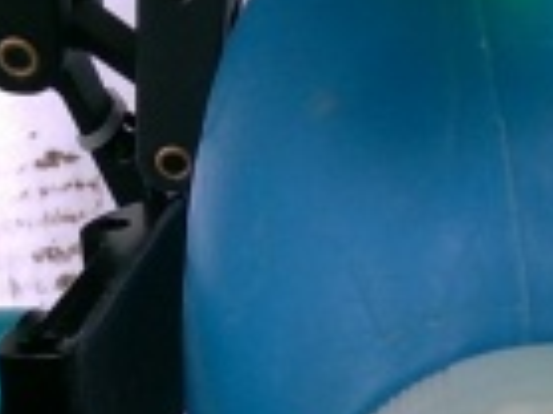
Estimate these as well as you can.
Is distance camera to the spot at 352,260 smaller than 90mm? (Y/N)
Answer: Y
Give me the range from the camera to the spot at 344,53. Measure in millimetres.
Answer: 69
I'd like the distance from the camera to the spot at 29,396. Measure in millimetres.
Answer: 77
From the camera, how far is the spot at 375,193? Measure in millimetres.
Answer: 65
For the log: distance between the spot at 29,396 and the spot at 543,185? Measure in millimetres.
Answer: 47
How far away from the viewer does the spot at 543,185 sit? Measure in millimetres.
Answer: 62
